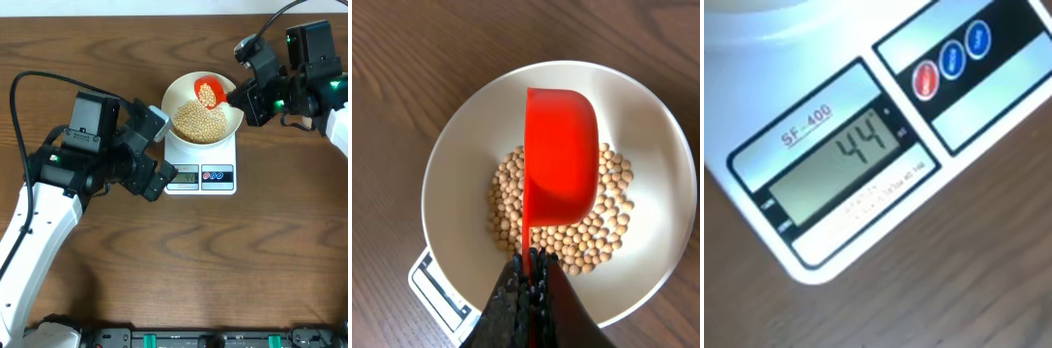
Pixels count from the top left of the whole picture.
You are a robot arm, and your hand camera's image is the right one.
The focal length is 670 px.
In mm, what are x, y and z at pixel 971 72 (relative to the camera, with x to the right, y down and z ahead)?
(38, -42, 274)

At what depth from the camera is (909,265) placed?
278 millimetres

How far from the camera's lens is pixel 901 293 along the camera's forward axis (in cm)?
27.6

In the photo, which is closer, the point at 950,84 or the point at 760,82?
the point at 760,82

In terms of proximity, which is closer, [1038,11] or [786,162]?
[786,162]

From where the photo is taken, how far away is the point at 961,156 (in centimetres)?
27.3

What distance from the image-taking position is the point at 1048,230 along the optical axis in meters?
0.291

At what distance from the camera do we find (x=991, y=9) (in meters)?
0.276

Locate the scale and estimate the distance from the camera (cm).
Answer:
[850, 158], 26.0 cm

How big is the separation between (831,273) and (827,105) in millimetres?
65

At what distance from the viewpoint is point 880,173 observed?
10.37 inches

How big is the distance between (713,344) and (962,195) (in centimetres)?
11.8

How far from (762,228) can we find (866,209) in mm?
41

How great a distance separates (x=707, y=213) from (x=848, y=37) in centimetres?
9.0

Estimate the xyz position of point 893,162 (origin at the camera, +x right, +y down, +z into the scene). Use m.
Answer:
(0.005, -0.005, 0.265)

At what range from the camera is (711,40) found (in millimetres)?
241

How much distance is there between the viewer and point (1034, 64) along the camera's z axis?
0.281 m
